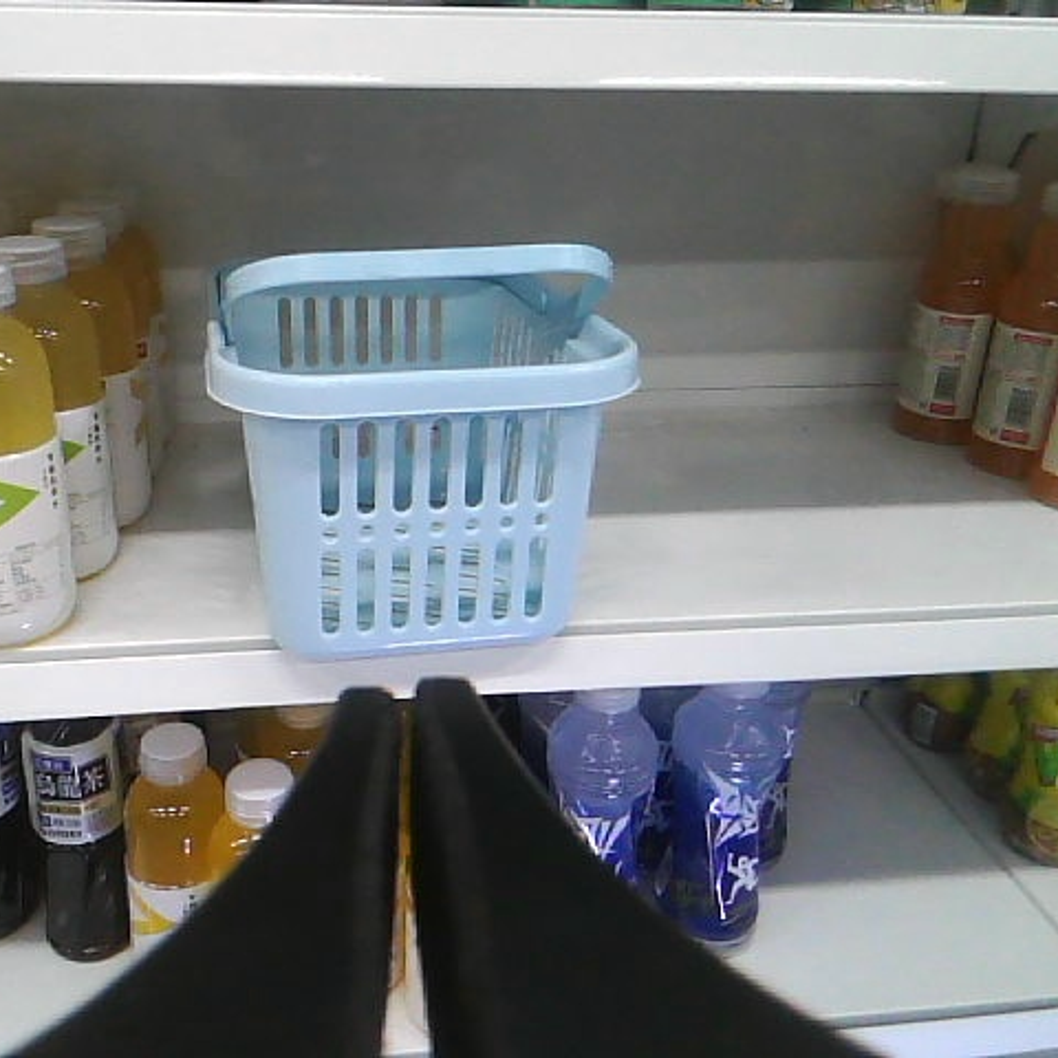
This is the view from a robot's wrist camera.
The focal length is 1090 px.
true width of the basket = 6 inches
